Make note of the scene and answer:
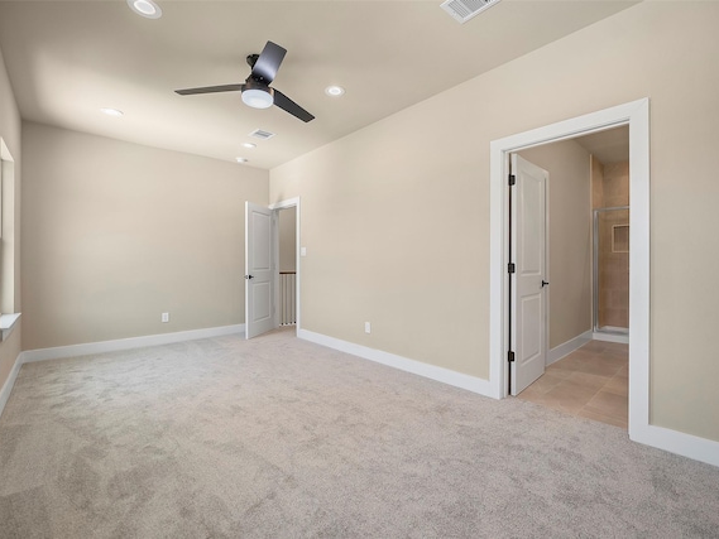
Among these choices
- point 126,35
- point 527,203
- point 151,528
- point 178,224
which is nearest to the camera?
point 151,528

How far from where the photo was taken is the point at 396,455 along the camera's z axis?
202 centimetres

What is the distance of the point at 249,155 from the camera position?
17.0ft

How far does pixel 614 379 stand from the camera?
10.8 feet

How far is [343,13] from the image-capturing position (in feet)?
7.20

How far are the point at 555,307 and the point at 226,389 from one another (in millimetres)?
3724

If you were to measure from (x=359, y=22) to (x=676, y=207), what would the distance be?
2316 mm

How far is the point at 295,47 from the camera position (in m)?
2.54

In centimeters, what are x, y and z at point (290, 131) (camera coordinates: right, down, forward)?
(-86, -171, 420)

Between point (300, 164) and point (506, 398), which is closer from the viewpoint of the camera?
point (506, 398)

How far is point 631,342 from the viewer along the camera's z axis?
221cm

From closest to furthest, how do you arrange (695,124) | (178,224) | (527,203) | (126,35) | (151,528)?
(151,528) → (695,124) → (126,35) → (527,203) → (178,224)

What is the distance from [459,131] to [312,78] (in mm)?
1397

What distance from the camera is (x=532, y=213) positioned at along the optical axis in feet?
10.6

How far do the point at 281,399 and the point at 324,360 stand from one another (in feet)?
3.82

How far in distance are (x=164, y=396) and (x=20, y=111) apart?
3527mm

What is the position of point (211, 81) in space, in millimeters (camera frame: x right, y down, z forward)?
(-1320, -1683, 3023)

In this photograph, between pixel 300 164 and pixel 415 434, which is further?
pixel 300 164

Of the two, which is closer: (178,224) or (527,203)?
(527,203)

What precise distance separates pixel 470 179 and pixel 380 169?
1197mm

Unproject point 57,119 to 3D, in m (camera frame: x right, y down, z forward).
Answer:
(-3.45, -1.72, 3.87)

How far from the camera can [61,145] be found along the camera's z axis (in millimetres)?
4150

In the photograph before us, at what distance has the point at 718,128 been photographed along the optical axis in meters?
1.91
